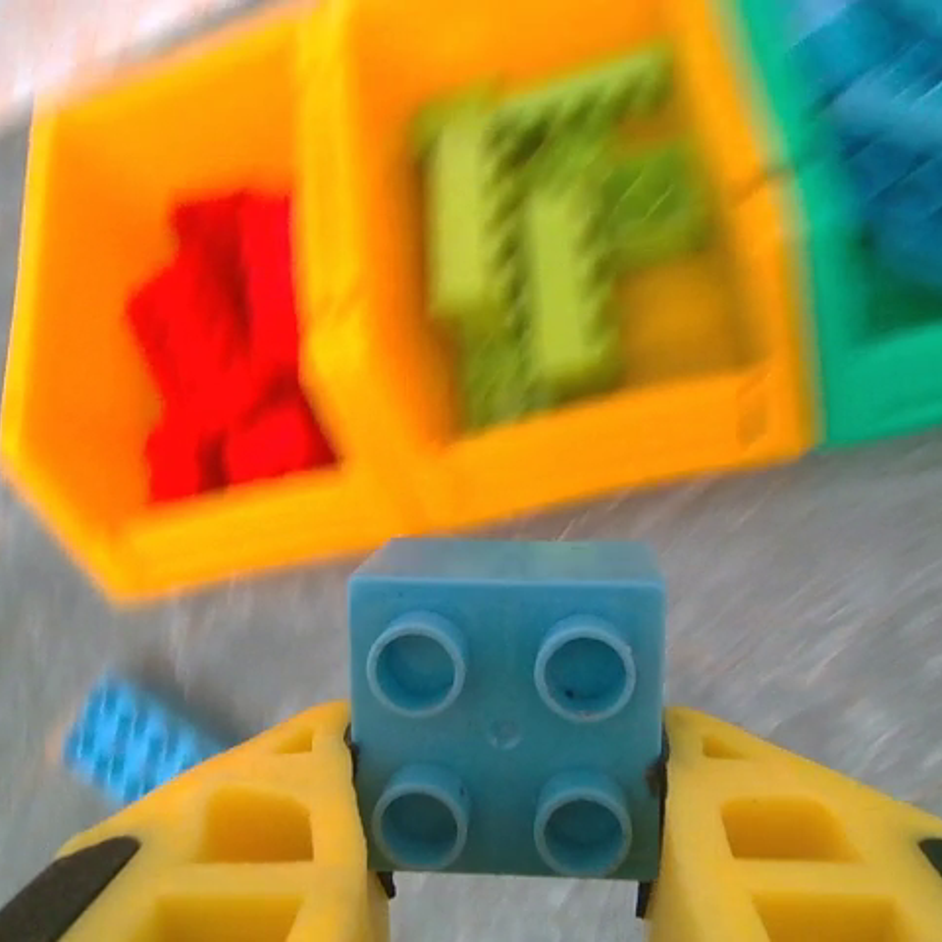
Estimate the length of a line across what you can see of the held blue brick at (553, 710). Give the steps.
Physical span ~ 3.3 cm
Endpoints: (353, 705), (663, 713)
Span in the image = sqrt((663 - 353)**2 + (713 - 705)**2) = 310 px
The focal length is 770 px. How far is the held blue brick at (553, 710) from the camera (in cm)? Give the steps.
Depth = focal length * physical span / span in the image = 770 * 3.3 / 310 = 8.2 cm
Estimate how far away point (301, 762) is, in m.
0.077
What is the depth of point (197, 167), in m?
0.296
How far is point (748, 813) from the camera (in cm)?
7.0
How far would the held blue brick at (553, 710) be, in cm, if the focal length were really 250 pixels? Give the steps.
Depth = focal length * physical span / span in the image = 250 * 3.3 / 310 = 2.7 cm
